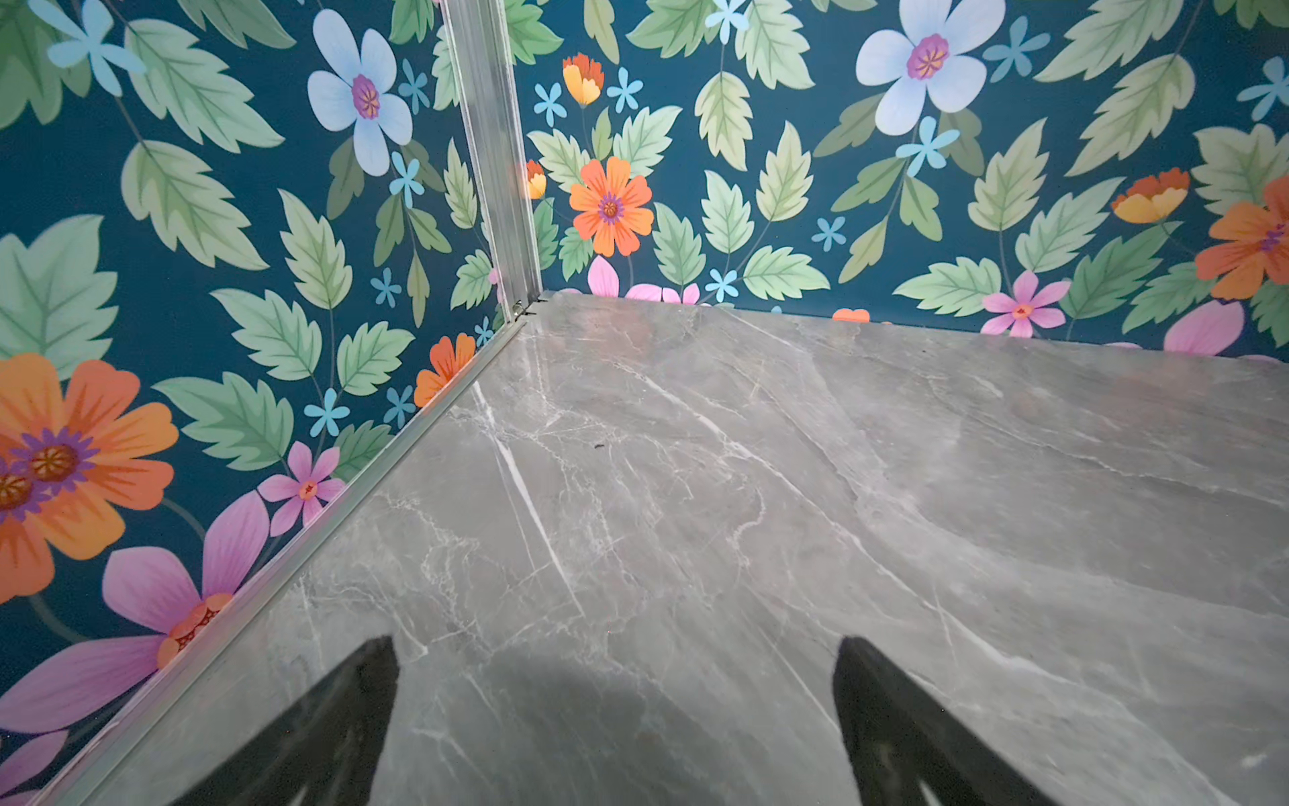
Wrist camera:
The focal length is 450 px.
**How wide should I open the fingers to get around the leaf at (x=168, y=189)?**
4.2 cm wide.

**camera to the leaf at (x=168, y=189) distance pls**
Maybe 22.5 cm.

